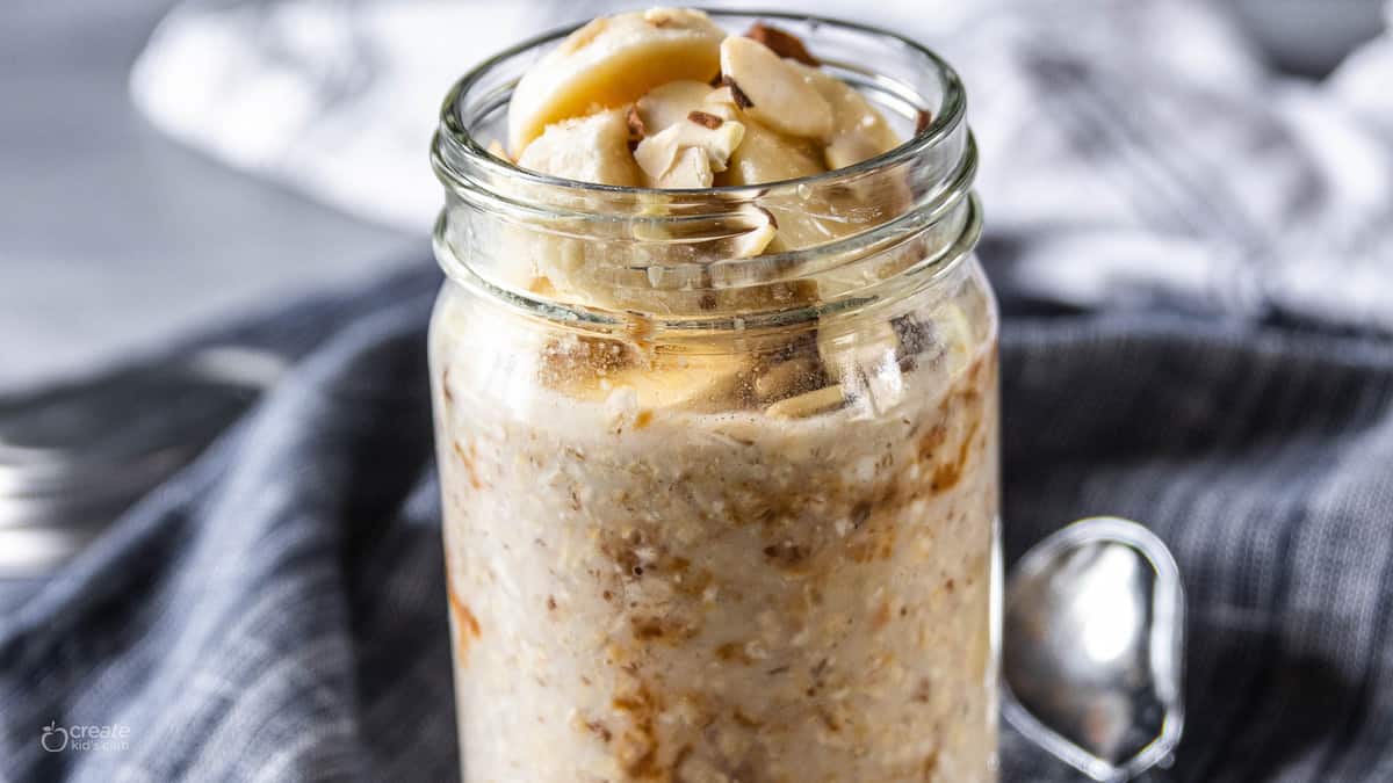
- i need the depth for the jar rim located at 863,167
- ~345 mm
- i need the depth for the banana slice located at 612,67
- ~360 mm
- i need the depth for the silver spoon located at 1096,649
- ~476 mm
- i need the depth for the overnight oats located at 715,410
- ~349 mm
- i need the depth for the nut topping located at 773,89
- ~356 mm
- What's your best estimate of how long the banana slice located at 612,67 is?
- ~33 mm
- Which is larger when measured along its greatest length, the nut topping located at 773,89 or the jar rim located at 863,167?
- The jar rim
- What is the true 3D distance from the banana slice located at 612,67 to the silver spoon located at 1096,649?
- ~176 mm
